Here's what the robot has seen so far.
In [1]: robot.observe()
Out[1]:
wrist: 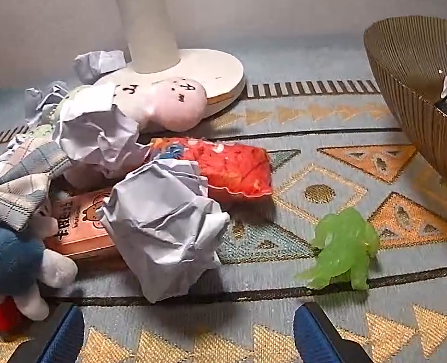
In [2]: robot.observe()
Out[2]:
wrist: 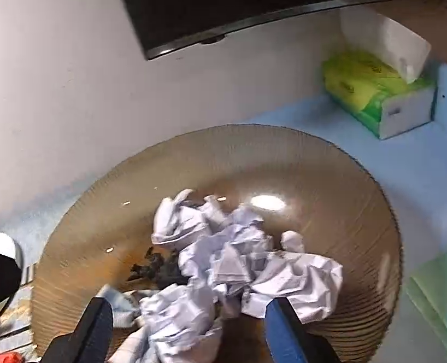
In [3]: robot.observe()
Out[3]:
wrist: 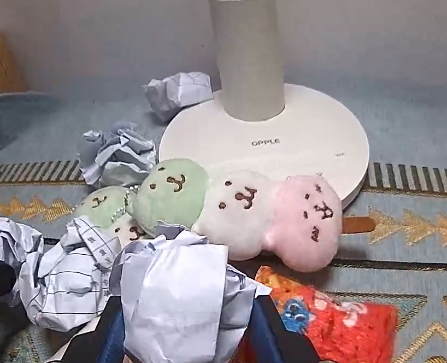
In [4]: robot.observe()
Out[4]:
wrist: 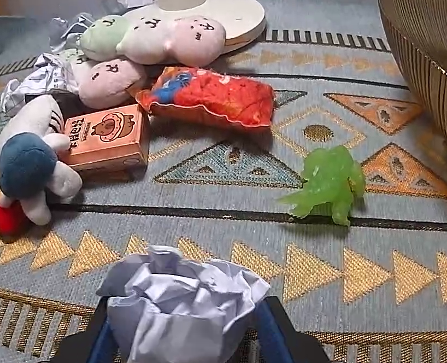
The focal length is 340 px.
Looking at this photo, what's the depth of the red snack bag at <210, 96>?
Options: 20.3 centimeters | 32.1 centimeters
20.3 centimeters
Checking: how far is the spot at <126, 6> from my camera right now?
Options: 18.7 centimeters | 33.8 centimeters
33.8 centimeters
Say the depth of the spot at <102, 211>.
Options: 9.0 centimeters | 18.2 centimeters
18.2 centimeters
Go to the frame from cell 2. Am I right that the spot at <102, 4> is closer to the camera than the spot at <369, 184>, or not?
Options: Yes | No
No
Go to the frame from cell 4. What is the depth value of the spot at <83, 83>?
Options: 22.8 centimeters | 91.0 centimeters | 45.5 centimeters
22.8 centimeters
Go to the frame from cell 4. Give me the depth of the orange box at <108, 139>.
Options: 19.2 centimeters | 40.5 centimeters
19.2 centimeters
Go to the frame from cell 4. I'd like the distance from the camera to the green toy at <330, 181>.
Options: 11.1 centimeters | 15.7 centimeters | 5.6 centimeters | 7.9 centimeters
15.7 centimeters
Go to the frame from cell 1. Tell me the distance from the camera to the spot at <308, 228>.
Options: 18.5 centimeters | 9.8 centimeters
18.5 centimeters
